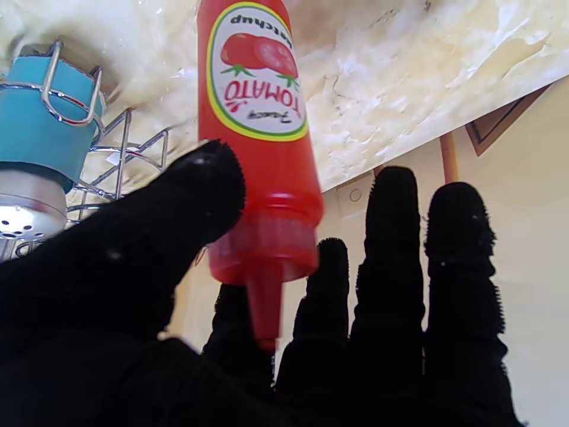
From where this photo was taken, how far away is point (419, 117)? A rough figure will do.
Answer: 25 cm
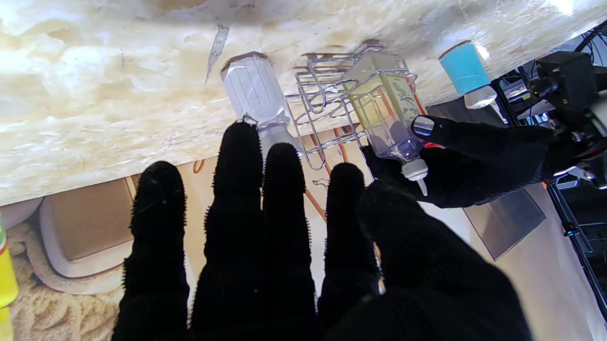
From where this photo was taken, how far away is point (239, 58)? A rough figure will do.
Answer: 20 cm
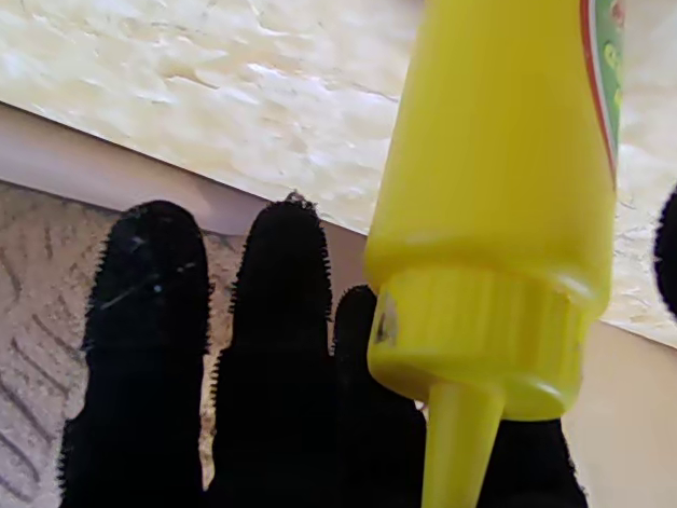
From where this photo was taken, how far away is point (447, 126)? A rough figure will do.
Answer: 9 cm
